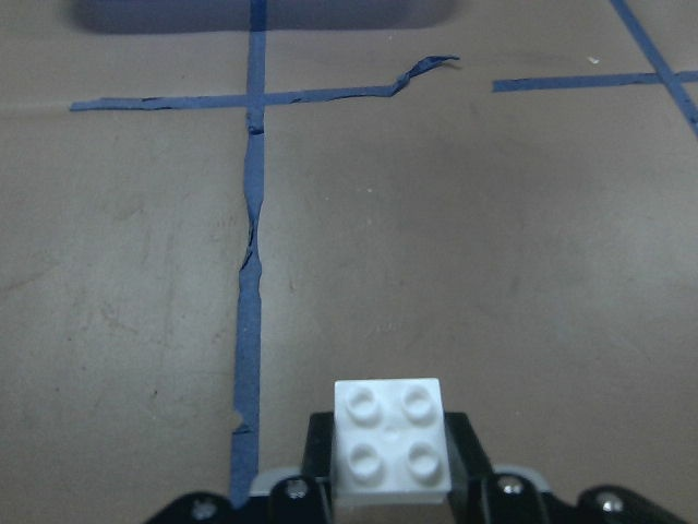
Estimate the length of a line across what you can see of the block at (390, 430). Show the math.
Actual size: about 3.2 cm
Opposite edges: (390, 380), (392, 503)
Size in pixels = sqrt((392 - 390)^2 + (503 - 380)^2) = 123 px
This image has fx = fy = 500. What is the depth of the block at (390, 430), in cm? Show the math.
Distance from the camera = focal length * actual size / size in pixels = 500 * 3.2 / 123 = 13.0 cm
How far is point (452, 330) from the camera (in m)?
0.208
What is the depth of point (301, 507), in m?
0.104
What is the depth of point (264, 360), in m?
0.201
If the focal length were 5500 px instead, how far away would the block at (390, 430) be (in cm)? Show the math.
Distance from the camera = focal length * actual size / size in pixels = 5500 * 3.2 / 123 = 143.1 cm
